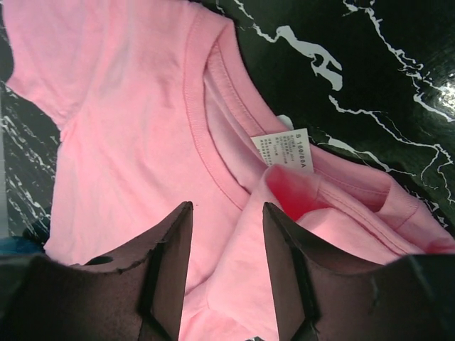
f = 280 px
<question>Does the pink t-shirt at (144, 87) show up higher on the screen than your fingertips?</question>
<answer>Yes.</answer>
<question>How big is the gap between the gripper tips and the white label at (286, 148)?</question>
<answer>6.7 centimeters.</answer>
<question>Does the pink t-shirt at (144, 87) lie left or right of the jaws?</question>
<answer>Left.</answer>
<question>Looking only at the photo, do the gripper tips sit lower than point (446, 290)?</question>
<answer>No.</answer>
